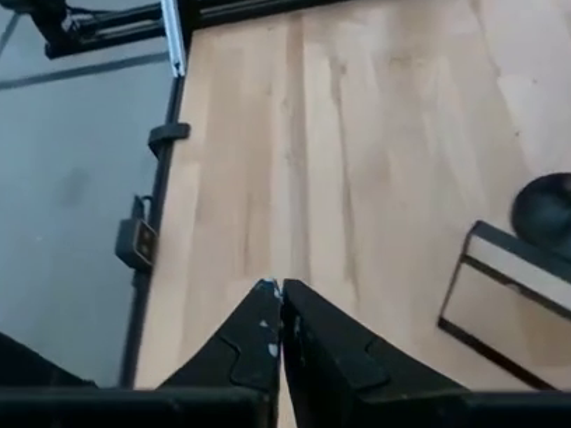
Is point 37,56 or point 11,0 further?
point 37,56

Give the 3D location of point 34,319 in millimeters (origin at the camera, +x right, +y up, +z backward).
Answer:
(-912, -385, -1537)

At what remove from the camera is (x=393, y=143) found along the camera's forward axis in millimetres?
563

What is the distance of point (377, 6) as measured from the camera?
0.709 m

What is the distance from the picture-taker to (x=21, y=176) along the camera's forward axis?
6.391 ft

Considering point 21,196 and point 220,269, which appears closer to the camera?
point 220,269

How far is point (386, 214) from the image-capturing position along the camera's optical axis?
0.513 m

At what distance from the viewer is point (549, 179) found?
32.9cm

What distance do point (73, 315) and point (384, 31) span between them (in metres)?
1.384

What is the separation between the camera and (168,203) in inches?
22.61

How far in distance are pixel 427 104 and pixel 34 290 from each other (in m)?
1.578

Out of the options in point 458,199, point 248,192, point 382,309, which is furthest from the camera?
point 248,192

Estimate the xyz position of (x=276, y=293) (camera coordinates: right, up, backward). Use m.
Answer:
(-0.002, -0.017, -0.095)

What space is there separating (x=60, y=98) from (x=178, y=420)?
100.42 inches

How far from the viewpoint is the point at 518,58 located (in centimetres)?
60.1

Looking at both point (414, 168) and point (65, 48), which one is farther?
point (65, 48)

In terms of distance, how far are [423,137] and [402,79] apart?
106 millimetres

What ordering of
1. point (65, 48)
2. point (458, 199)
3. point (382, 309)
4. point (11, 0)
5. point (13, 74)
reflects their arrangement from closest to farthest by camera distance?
point (382, 309) < point (458, 199) < point (11, 0) < point (65, 48) < point (13, 74)

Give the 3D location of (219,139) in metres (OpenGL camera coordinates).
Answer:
(-0.093, 0.103, -0.620)

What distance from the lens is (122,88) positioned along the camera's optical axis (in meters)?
2.181

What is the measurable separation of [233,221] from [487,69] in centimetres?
37.3

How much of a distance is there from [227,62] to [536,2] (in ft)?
1.421

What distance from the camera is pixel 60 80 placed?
2.315 m
